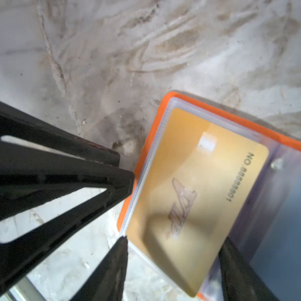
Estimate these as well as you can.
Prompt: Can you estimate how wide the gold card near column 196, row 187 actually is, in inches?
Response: 2.1 in

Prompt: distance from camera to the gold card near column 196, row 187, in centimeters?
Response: 9.0 cm

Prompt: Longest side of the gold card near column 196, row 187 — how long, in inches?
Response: 3.3 in

